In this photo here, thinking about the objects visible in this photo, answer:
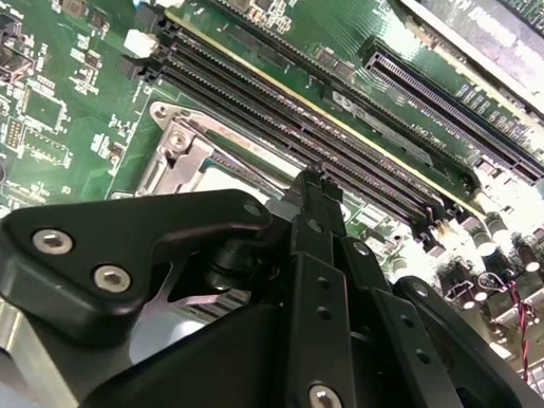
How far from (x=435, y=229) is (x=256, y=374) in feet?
0.453

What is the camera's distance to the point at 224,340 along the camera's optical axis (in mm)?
74

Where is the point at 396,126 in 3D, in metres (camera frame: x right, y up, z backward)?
(0.050, 0.031, -0.167)

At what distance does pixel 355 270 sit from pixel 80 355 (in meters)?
0.070

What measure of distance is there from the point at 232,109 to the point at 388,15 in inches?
2.67

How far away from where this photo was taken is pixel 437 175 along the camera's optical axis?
0.156 metres

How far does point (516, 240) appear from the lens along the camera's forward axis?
7.85 inches

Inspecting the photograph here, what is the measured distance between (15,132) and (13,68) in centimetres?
4.0

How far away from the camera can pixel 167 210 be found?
95 millimetres

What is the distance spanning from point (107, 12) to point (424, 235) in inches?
6.25

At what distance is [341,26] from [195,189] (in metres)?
0.093

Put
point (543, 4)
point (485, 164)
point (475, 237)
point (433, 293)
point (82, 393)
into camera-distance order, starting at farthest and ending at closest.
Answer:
point (475, 237), point (485, 164), point (543, 4), point (433, 293), point (82, 393)

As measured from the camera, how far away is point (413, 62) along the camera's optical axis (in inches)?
6.22

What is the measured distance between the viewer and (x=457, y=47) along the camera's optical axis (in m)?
0.088

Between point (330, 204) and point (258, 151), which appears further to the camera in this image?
point (258, 151)

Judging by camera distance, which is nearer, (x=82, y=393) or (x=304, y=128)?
(x=82, y=393)

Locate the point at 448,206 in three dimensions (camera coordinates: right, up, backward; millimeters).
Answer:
(76, -1, -177)

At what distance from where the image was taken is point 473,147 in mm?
175

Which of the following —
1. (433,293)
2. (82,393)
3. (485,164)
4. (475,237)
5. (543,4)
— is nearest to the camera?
(82,393)

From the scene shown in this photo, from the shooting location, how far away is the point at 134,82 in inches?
6.90

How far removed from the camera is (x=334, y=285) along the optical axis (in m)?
0.092

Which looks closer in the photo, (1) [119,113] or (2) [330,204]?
(2) [330,204]

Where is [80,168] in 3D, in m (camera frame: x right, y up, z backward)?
(-0.092, 0.017, -0.203)
